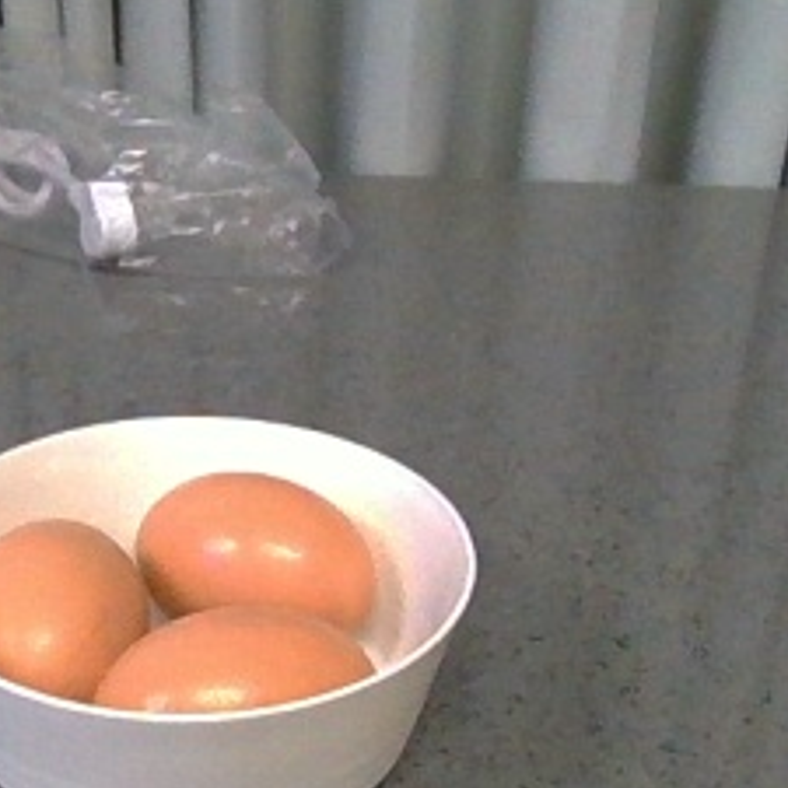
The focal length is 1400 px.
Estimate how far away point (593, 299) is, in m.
0.56
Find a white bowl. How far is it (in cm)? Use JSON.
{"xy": [117, 775], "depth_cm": 25.5}
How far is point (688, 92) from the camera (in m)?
0.69
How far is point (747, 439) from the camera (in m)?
0.45
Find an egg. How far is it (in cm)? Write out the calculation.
Position in the image: (218, 660)
Opposite edges: (117, 660), (369, 660)
Apparent size = 369 − 117 = 252 px
True size ≈ 4.9 cm
Depth = focal length × true size / apparent size = 1400 × 4.9 / 252 = 27.2 cm
